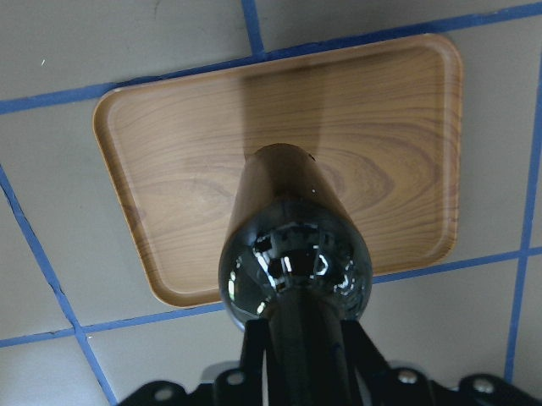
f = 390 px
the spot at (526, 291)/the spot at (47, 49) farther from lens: The spot at (526, 291).
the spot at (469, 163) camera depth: 37.3 cm.
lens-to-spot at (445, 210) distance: 38.9 cm.
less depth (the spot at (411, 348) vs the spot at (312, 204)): The spot at (312, 204).
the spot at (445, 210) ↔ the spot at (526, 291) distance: 15.7 cm.
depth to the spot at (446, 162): 36.8 cm.
